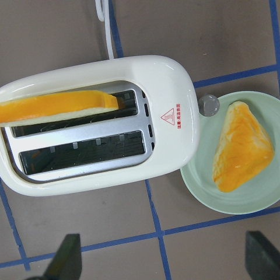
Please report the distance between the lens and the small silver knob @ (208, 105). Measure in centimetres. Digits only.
29.6

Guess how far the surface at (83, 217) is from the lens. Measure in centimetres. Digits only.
47.1

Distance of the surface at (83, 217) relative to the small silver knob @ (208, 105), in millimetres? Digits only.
301

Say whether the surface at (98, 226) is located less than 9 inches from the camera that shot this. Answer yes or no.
No.

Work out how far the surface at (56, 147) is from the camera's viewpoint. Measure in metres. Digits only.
0.315

